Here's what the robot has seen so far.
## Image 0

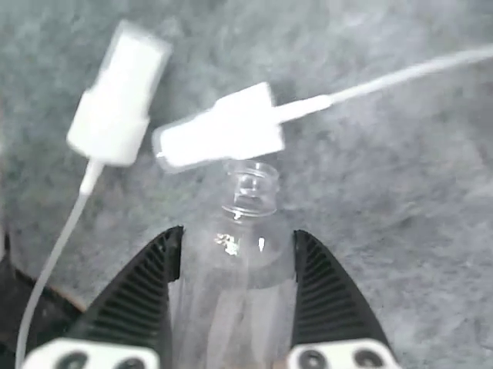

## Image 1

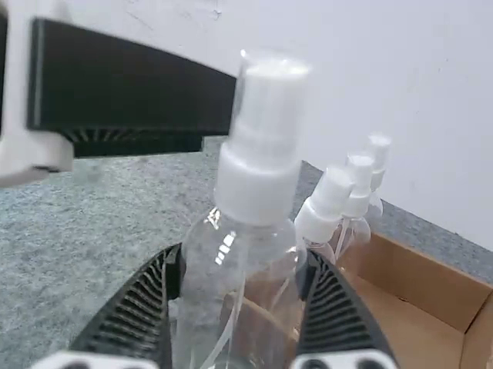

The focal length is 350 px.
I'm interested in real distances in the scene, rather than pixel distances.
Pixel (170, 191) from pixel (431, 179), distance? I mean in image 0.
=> approximately 10.0 centimetres
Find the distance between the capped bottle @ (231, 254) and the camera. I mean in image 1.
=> approximately 10.9 centimetres
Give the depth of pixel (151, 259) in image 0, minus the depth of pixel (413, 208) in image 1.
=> -33.7 centimetres
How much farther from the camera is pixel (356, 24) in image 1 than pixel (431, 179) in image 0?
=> 30.9 centimetres
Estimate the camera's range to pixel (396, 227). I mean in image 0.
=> approximately 13.7 centimetres
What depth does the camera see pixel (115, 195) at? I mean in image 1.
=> approximately 37.1 centimetres
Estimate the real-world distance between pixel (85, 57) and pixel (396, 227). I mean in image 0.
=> approximately 13.1 centimetres
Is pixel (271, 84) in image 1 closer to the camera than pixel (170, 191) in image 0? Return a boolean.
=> true
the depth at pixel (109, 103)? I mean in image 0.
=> approximately 10.8 centimetres
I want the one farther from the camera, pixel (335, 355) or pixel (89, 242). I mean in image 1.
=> pixel (89, 242)
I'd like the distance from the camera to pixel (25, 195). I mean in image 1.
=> approximately 34.3 centimetres
